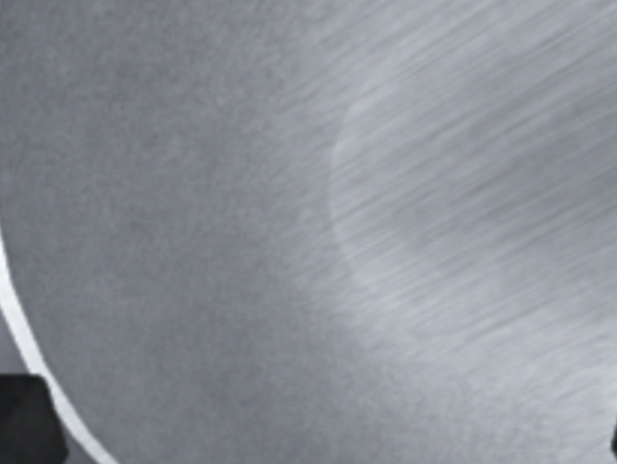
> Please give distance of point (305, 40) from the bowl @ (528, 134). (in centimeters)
5.1
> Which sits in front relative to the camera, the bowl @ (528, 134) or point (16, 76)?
point (16, 76)
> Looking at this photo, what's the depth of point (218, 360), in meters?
0.140
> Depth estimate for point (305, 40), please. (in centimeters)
12.8
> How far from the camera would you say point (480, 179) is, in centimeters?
13.9
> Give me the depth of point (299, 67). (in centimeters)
13.1
